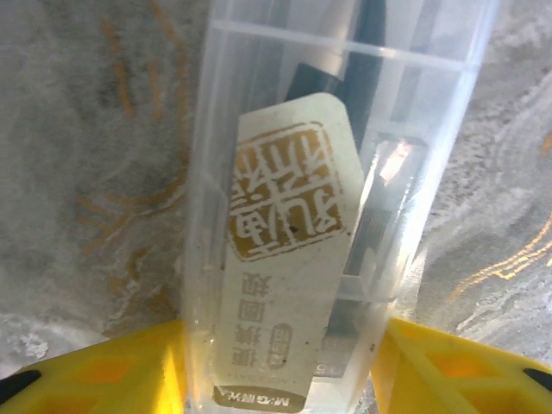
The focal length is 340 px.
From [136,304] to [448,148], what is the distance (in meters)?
0.086

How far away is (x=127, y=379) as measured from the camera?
0.062 metres

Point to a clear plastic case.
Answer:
(293, 216)

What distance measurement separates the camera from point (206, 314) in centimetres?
7.6

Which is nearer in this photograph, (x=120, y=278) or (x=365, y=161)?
(x=365, y=161)

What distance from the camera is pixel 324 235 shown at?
6.6cm

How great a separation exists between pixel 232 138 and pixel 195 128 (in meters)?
0.013

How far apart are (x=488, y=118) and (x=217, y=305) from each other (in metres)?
0.071

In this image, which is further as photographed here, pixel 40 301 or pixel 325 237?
pixel 40 301

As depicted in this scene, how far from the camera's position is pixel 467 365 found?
7.0 cm

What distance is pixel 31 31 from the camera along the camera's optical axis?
64 millimetres

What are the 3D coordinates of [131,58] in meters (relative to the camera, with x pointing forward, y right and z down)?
(0.066, -0.029, -0.029)

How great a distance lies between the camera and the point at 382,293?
0.253 feet

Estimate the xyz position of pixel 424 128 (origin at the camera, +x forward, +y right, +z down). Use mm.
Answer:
(65, 29, -15)

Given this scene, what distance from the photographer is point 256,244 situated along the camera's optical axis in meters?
0.066

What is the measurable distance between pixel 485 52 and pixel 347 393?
0.084 meters

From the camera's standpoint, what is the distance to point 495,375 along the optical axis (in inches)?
2.42
